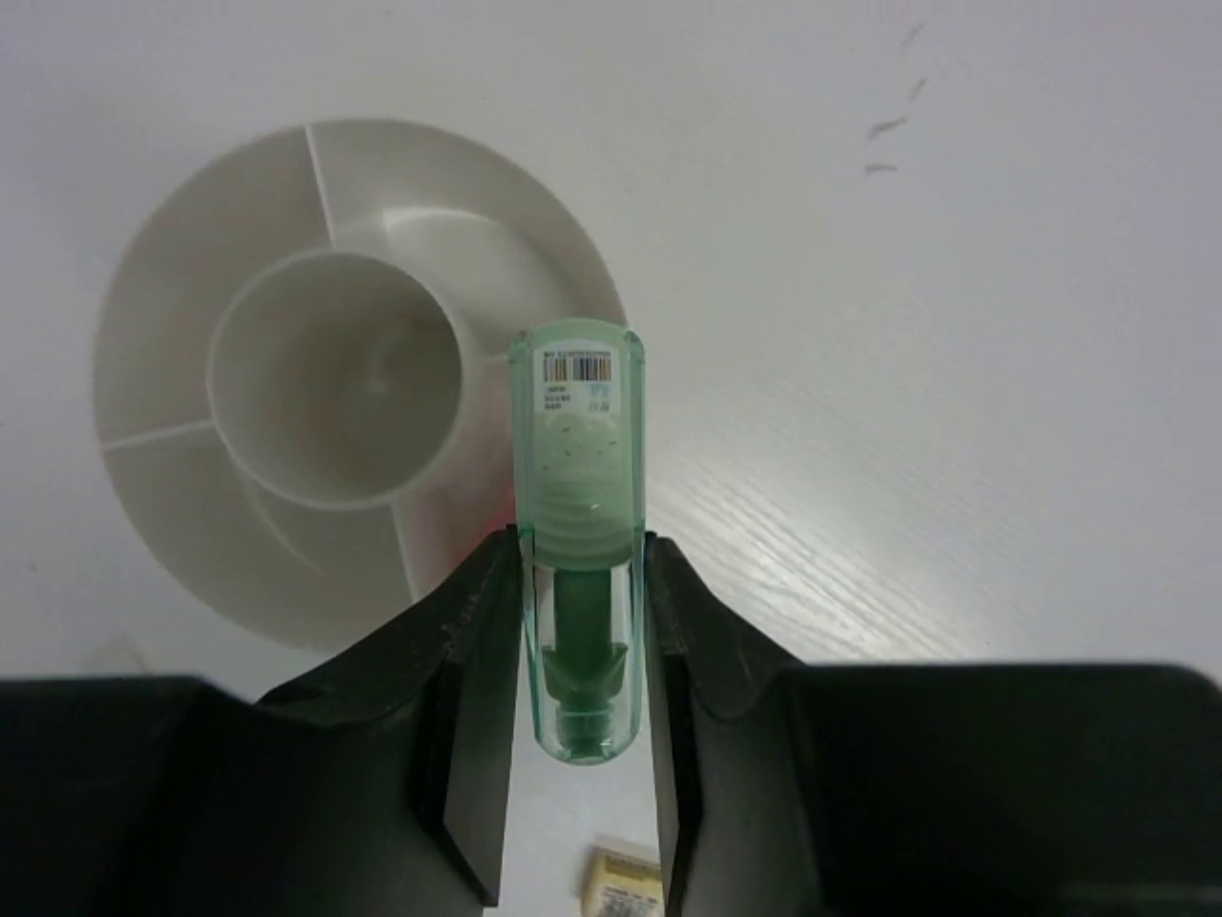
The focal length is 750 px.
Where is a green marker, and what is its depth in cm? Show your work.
Position in the image: (579, 367)
Opposite edges: (576, 319), (580, 763)
Size in pixels = sqrt((580 - 576)**2 + (763 - 319)**2) = 444 px
Actual size ~ 8.3 cm
Distance = focal length * actual size / size in pixels = 750 * 8.3 / 444 = 14.0 cm
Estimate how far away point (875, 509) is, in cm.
30.5
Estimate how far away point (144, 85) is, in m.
0.290
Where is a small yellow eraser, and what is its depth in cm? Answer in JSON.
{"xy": [625, 883], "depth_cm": 29.1}
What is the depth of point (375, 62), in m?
0.295
